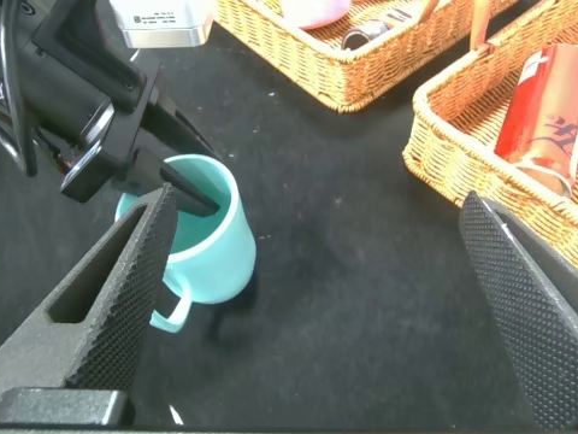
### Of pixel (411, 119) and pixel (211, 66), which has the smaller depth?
pixel (411, 119)

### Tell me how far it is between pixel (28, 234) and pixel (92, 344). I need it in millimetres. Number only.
359

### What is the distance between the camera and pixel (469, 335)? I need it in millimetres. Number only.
268

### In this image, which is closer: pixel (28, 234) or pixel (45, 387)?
pixel (45, 387)

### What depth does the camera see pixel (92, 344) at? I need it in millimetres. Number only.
75

